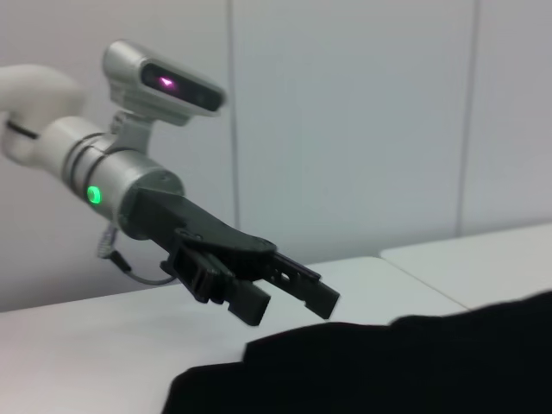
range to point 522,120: 91 cm.
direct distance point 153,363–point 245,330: 11 cm.
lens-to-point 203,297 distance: 38 cm.
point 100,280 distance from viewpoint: 81 cm.
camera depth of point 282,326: 62 cm.
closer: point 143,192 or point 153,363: Point 143,192.
